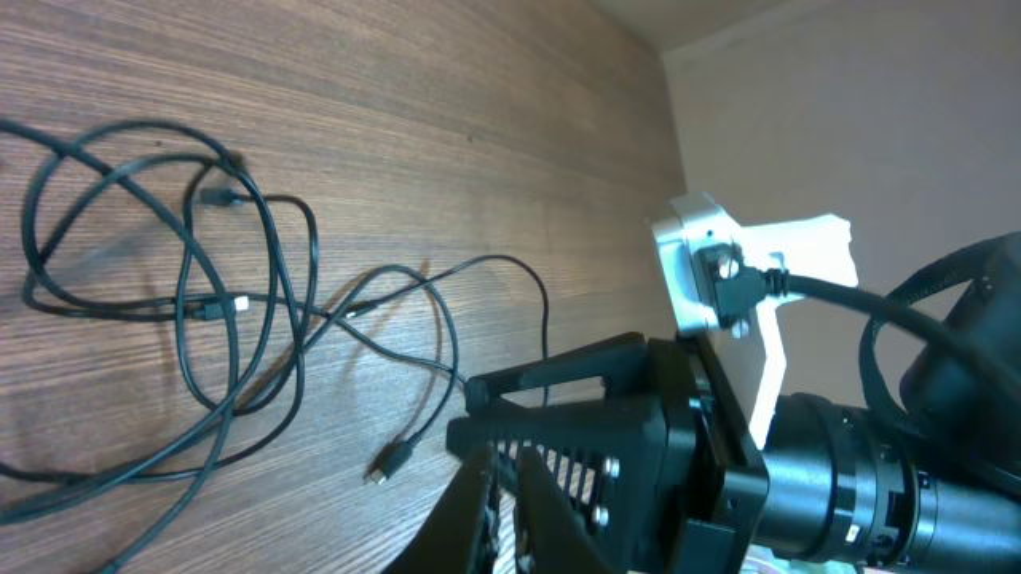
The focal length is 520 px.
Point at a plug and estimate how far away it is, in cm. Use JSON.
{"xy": [399, 452], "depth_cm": 33.4}
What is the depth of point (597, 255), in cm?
59.6
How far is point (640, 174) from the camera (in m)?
0.732
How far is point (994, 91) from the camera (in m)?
0.648
